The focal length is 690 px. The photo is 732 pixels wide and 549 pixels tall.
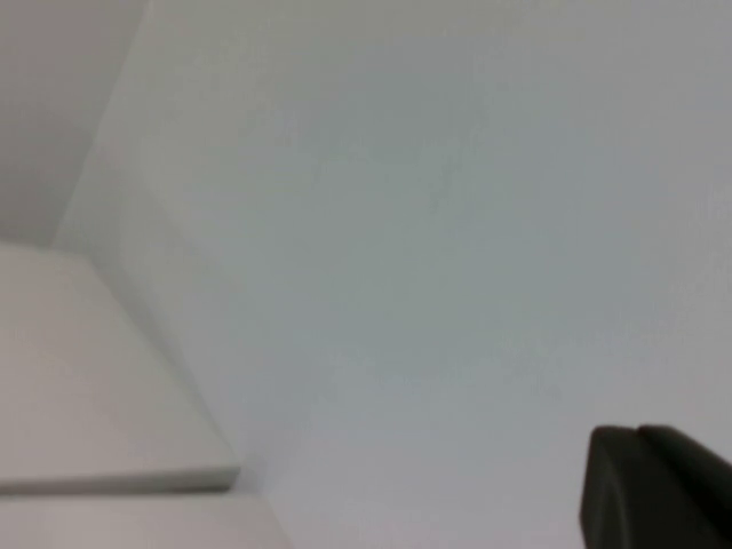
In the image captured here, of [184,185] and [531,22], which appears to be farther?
[184,185]

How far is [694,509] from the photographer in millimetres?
87

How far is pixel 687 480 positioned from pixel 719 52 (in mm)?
463

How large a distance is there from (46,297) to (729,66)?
0.838m

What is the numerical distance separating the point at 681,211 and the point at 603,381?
0.133 metres

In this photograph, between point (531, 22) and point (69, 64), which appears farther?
point (69, 64)

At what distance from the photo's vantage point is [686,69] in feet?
1.586

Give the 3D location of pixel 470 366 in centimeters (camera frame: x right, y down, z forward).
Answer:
(9.8, 7.2, 59.4)

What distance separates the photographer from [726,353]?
456mm

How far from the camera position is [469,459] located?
58.8 centimetres

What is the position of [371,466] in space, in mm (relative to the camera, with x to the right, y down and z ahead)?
(14, 177, 665)

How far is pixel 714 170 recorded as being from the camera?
0.466 meters

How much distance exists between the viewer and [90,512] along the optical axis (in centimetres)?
65.4

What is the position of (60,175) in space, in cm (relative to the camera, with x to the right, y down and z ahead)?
(-47.4, -17.1, 111.3)

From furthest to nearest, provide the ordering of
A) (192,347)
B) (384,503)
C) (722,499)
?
(192,347)
(384,503)
(722,499)

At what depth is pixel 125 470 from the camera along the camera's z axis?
706mm

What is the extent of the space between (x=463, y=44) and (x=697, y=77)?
210 mm

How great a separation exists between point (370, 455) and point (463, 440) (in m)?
0.112

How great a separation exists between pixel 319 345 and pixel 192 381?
0.239 m

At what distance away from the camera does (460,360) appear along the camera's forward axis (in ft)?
1.971

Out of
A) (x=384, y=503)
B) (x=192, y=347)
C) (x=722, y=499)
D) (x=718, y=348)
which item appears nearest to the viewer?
(x=722, y=499)

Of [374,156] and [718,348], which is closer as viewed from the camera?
[718,348]

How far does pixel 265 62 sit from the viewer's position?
0.822 m
